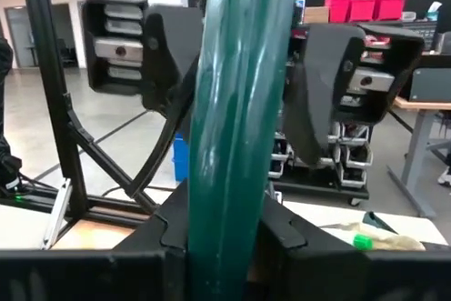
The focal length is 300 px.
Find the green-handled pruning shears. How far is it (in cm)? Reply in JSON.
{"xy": [242, 110], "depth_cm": 5.9}
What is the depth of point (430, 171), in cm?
256.3
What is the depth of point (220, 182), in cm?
6.1
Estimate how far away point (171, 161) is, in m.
2.86
